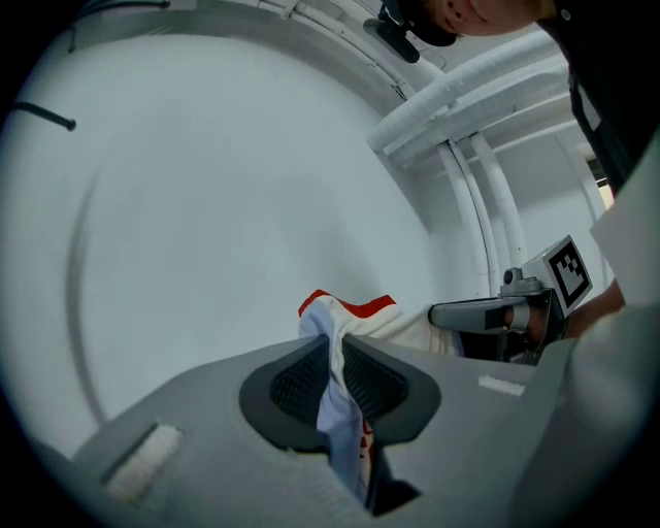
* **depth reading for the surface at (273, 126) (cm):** 45.4
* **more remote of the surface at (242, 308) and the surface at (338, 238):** surface at (338, 238)
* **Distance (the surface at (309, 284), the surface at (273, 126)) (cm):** 59.2
